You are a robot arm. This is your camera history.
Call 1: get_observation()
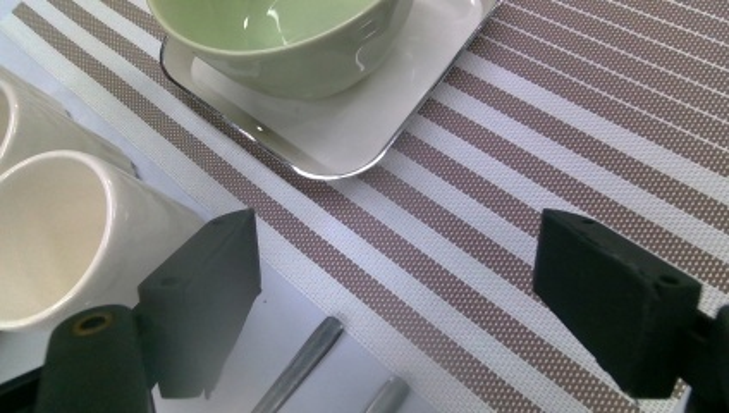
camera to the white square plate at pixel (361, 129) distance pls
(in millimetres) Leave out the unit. 190
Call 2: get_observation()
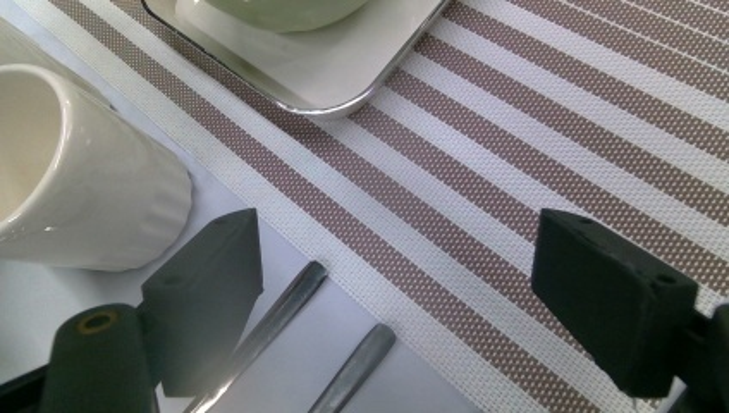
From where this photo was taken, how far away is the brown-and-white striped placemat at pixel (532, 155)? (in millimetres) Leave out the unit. 152
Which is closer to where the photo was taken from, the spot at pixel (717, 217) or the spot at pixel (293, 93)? spot at pixel (717, 217)
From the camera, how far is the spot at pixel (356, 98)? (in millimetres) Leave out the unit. 151
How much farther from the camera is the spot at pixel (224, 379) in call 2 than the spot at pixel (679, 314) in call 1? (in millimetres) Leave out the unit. 87
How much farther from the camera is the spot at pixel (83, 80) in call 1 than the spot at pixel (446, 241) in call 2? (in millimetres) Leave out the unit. 89
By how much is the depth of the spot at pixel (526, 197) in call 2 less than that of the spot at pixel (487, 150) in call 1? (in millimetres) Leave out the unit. 31
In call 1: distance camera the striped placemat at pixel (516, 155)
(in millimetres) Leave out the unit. 176
